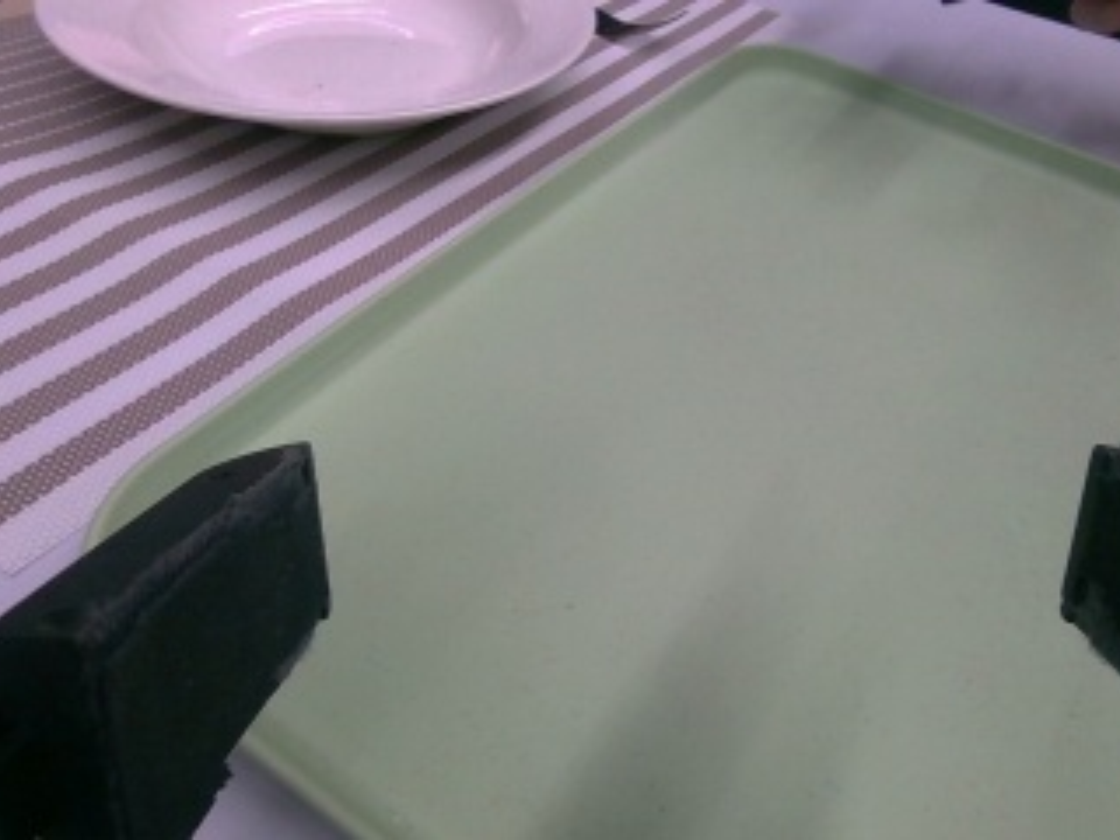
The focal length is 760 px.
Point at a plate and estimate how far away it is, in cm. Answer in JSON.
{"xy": [320, 64], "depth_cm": 32.4}
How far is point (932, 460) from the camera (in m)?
0.224
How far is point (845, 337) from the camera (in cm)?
25.6
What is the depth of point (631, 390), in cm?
22.8
